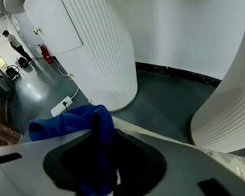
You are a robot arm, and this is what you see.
How far into the scene is pixel x=34, y=92, counting from the camera in cm? Just the number.
96.5

How far would I have to move to get from pixel x=181, y=60 to pixel x=180, y=82 in a straight line in cm? Just the number.
17.9

Checking: how far is pixel x=35, y=38 from my camera right now in cm? Just the number.
113.9

